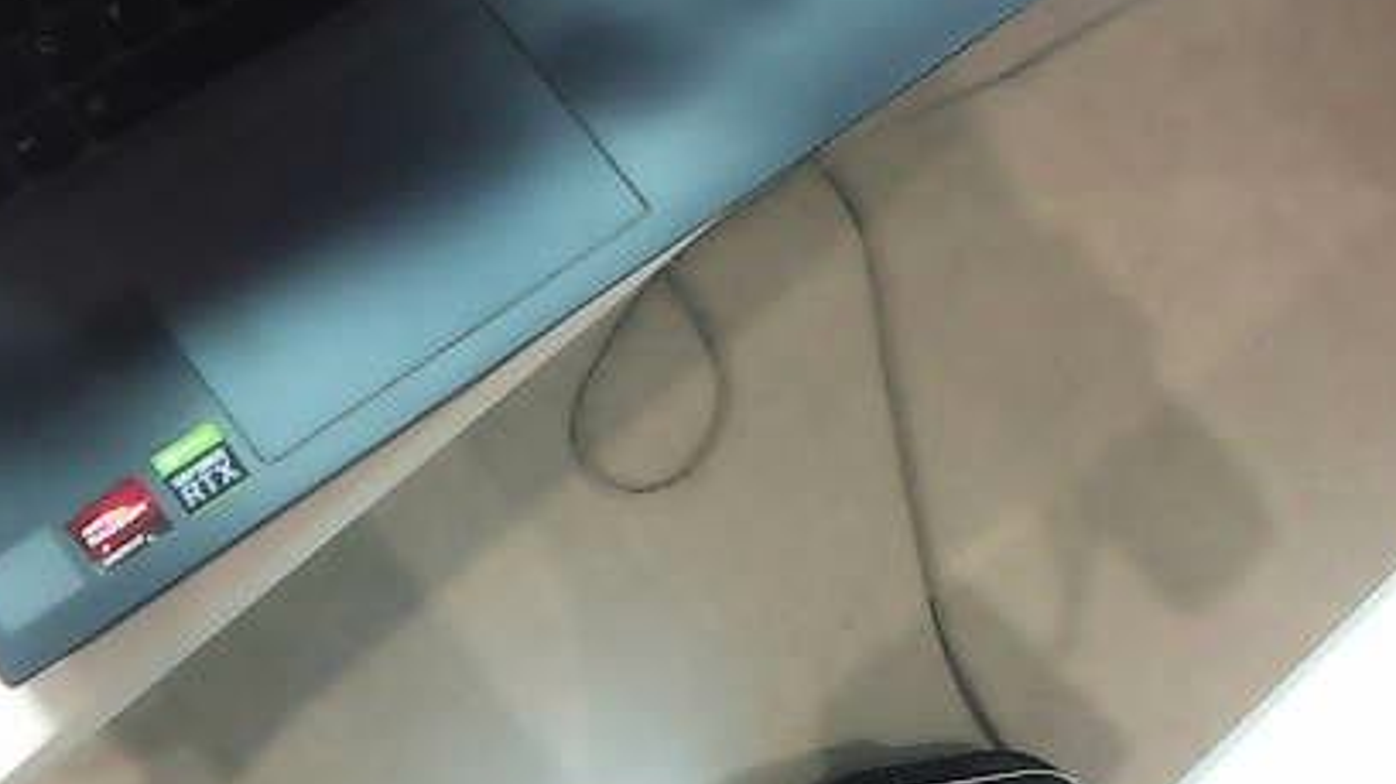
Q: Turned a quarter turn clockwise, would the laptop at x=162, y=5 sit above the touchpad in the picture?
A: yes
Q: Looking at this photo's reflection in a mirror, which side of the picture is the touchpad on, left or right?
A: right
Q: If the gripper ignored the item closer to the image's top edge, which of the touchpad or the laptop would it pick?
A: the touchpad
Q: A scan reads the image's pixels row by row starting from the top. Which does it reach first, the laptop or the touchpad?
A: the laptop
